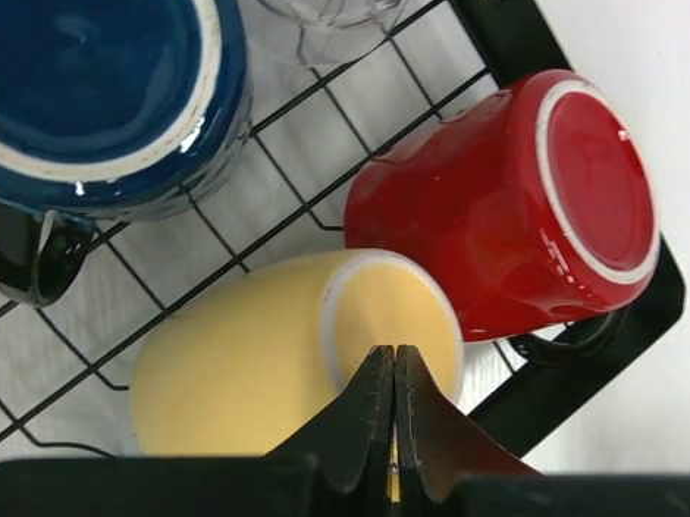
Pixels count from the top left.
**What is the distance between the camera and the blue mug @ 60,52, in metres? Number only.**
0.143

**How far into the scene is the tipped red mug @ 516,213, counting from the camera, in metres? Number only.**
0.166

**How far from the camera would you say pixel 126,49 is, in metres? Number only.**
0.145

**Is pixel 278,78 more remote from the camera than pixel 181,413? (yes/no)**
yes

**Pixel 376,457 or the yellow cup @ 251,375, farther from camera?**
yellow cup @ 251,375

